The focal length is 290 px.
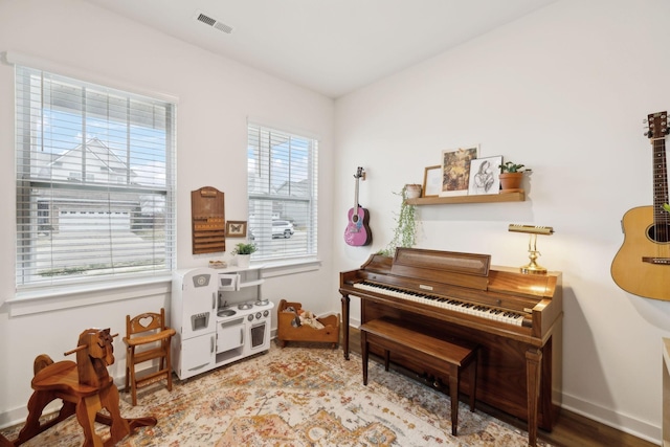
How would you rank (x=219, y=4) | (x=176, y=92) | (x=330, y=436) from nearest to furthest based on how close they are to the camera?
(x=330, y=436) → (x=219, y=4) → (x=176, y=92)

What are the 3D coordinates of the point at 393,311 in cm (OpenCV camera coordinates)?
(51, 77, 254)

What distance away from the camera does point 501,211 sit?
7.72 feet

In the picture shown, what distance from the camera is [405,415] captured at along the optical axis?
1.96 m

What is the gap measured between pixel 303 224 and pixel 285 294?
2.82ft

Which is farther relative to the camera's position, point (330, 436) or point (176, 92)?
point (176, 92)

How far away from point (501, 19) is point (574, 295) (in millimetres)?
2127

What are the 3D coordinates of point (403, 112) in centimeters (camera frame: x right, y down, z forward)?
(71, -114, 300)

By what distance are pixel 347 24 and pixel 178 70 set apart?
1494 millimetres

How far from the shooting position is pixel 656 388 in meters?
1.73

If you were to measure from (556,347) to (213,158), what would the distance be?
3089 millimetres

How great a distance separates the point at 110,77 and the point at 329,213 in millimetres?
2449

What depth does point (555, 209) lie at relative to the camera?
208 cm

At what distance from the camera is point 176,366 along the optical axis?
7.78 feet

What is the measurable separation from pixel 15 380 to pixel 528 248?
364 centimetres

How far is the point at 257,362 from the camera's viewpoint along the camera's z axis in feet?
8.62

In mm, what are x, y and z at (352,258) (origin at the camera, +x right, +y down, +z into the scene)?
(210, 421, 3549)

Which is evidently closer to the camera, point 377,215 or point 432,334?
point 432,334

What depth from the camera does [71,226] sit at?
2100mm

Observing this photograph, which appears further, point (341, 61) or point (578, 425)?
point (341, 61)

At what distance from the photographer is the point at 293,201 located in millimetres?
3457

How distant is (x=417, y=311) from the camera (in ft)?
6.76

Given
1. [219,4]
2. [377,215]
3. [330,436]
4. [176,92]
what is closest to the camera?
[330,436]
